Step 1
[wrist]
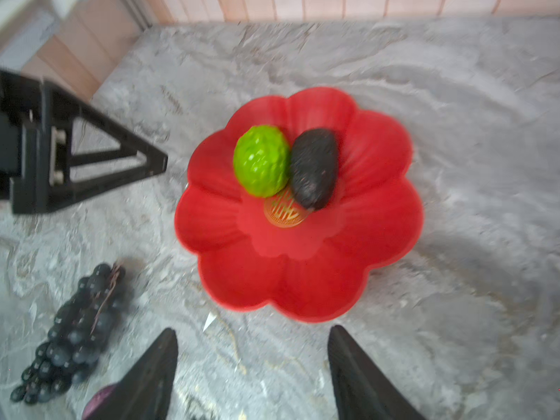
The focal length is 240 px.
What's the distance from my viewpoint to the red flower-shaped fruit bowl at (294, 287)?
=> 0.231 m
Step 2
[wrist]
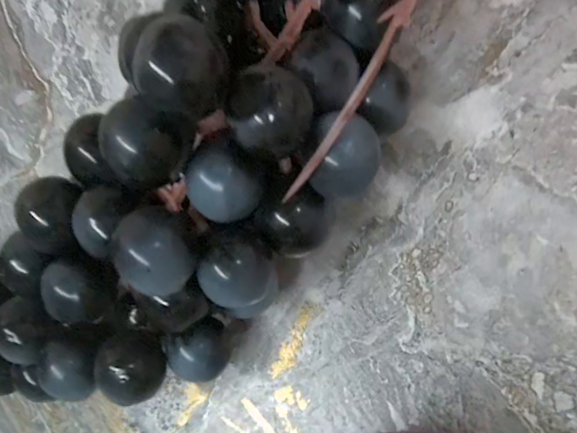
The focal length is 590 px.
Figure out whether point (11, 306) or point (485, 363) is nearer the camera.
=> point (485, 363)
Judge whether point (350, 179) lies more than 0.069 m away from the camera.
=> yep
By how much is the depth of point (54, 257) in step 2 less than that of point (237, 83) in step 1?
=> 0.250 m
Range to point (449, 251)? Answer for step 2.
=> 0.156 m
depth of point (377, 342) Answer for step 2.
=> 0.158 m
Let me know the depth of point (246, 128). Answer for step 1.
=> 0.310 m
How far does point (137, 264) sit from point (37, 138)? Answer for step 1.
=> 0.243 m
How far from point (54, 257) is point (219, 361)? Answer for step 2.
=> 0.049 m
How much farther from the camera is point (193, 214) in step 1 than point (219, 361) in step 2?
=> 0.112 m
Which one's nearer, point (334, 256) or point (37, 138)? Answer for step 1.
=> point (37, 138)
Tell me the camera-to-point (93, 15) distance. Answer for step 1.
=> 0.527 m
